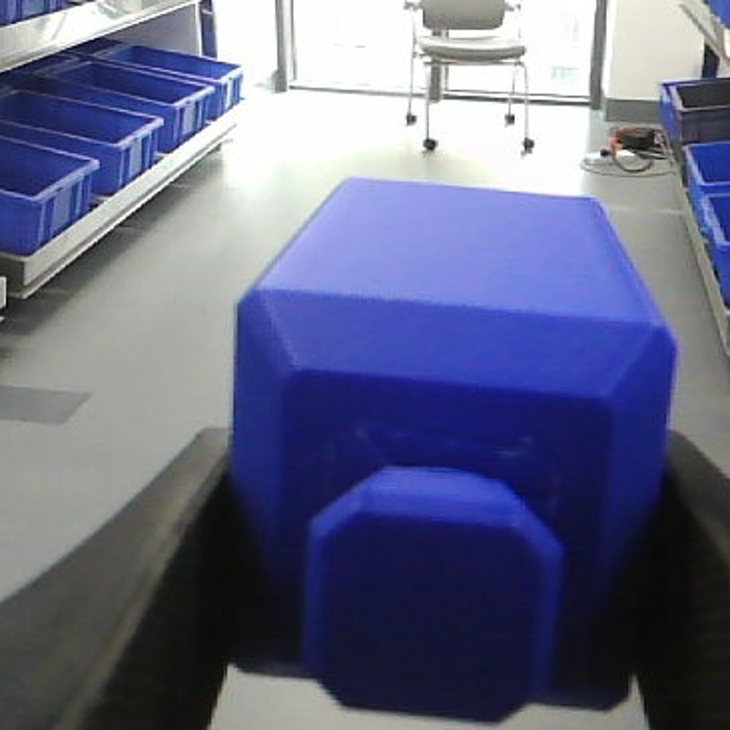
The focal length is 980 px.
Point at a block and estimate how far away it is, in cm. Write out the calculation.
Pixel: (455, 387)
Edge pixels: (233, 425), (661, 476)
Apparent size = sqrt((661 - 233)^2 + (476 - 425)^2) = 431 px
Physical size: about 4.5 cm
Depth = focal length * physical size / apparent size = 980 * 4.5 / 431 = 10.2 cm
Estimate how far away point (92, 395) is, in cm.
220.4
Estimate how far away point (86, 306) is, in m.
2.645
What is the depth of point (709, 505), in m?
0.099
